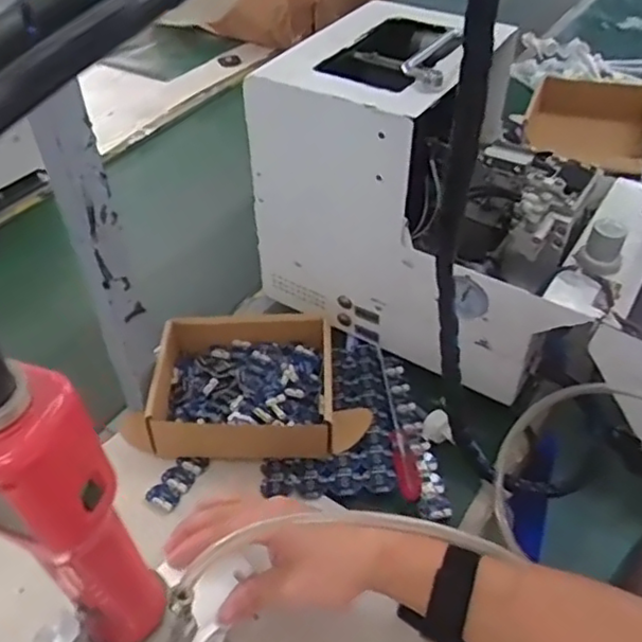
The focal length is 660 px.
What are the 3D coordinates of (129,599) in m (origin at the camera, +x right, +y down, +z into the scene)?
(-0.078, 0.113, 0.265)

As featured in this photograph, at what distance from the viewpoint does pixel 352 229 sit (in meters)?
0.613

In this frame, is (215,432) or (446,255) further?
(215,432)

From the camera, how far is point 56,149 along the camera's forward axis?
0.445 m

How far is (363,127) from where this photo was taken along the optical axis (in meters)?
0.531

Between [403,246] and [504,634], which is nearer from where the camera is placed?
[504,634]

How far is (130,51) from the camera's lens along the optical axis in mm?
1308

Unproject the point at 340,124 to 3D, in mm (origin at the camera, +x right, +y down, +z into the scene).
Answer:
(16, -163, 545)

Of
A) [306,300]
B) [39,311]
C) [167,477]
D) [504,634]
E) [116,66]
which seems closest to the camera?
[504,634]

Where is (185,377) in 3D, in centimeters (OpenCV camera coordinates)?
(-13.4, 5.6, 64.5)

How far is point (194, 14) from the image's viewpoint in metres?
1.288

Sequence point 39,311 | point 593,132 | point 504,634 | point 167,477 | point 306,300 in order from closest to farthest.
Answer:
point 504,634 < point 167,477 < point 306,300 < point 39,311 < point 593,132

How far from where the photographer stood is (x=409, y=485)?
1.884 feet

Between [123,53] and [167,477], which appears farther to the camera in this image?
[123,53]

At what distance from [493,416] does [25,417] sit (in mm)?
551

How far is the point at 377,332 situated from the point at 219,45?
34.56 inches

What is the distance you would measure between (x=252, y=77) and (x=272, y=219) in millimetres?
143

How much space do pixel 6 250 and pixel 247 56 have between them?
0.622 meters

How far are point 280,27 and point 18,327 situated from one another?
70.2 cm

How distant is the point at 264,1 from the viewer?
46.41 inches

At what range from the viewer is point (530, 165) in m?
0.581

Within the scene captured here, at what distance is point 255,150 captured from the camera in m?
0.618

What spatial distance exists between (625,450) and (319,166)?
1.321 feet
